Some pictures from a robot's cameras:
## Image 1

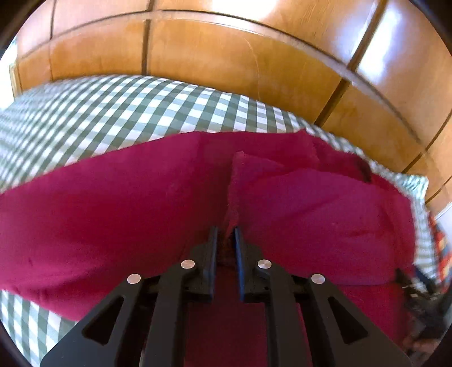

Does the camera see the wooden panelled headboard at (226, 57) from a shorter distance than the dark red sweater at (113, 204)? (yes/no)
No.

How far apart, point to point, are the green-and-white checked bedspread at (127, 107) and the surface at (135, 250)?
Approximately 201 millimetres.

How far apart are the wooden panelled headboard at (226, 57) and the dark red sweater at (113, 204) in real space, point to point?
Approximately 268 millimetres.

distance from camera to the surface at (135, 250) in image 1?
Approximately 102 millimetres.

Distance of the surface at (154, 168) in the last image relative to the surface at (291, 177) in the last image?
Approximately 118 millimetres.

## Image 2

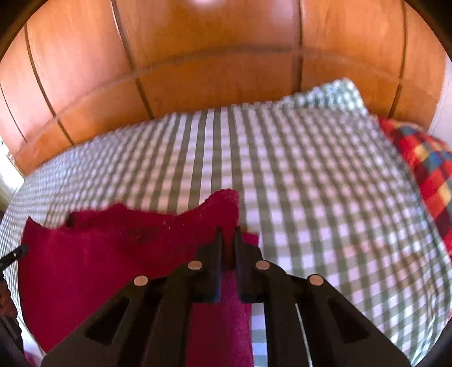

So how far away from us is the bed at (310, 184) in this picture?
Approximately 221 millimetres.

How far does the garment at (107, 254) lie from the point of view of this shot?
Approximately 153 millimetres.

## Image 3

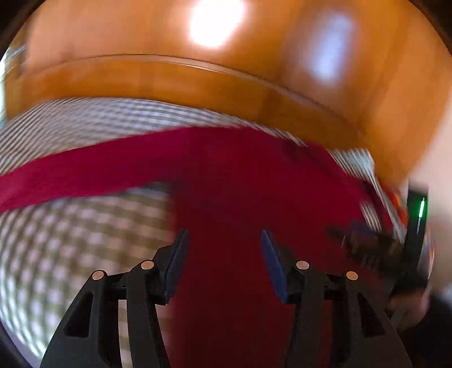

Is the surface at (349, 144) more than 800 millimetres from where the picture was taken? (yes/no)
No.

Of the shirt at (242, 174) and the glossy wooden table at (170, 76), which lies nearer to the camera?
The shirt.

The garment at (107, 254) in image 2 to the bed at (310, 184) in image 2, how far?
Approximately 276 millimetres.

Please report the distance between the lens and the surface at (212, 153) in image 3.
Approximately 292 millimetres.

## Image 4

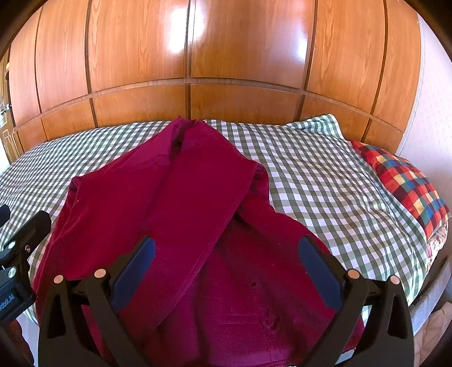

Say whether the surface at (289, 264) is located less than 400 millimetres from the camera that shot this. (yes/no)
Yes.

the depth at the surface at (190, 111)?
Approximately 513 millimetres.

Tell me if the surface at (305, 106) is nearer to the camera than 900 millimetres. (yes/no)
Yes.

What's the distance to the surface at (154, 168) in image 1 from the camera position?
Approximately 135 millimetres.

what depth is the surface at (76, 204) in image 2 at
Approximately 258 millimetres.

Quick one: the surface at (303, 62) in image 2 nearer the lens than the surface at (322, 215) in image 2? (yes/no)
No.

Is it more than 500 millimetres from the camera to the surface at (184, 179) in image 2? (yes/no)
No.

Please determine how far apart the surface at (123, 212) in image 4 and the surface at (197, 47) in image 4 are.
Approximately 486 millimetres.

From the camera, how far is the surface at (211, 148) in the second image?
Approximately 289 millimetres.

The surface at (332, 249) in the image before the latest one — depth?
Approximately 220 millimetres.

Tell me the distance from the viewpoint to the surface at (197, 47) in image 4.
Approximately 381 millimetres.

